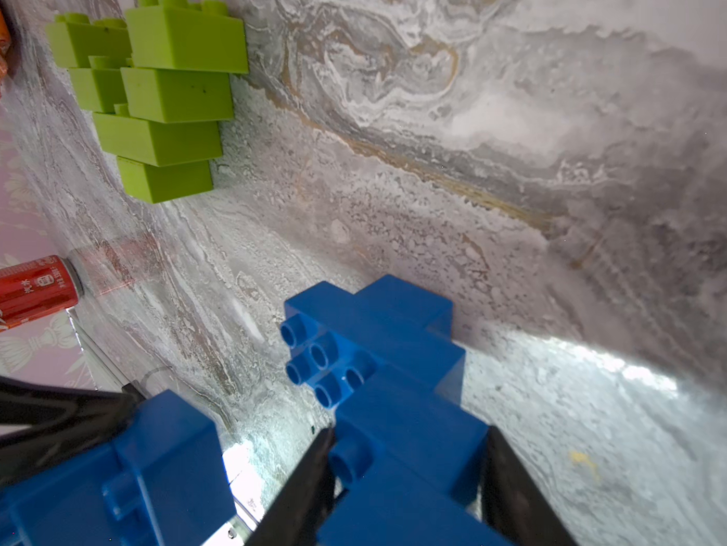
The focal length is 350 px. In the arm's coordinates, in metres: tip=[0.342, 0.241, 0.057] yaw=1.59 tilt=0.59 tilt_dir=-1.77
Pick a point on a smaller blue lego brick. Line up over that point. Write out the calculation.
Smaller blue lego brick: pixel (394, 419)
Going straight down, the gripper lands at: (474, 354)
Offset right in the picture ≈ 0.000 m
Offset up in the picture ≈ 0.015 m (as if seen from straight overhead; perspective puts the point's pixel below the landing spot)
Picture right, in the arm's axes = (cos(yaw), sin(yaw)) = (cos(1.59), sin(1.59)) = (-0.019, 1.000)
Picture up, in the arm's axes = (-sin(yaw), cos(yaw)) = (-1.000, -0.019)
Move = offset right · picture right + offset up · picture up = 0.000 · (-0.019, 1.000) + 0.015 · (-1.000, -0.019) = (-0.015, 0.000) m
New position = tip + move = (0.342, 0.241) + (-0.015, 0.000) = (0.327, 0.241) m
Distance to move = √((-0.015)² + 0.000²) = 0.015 m
Lined up to begin with (within 0.02 m)? 0.015 < 0.02, so yes
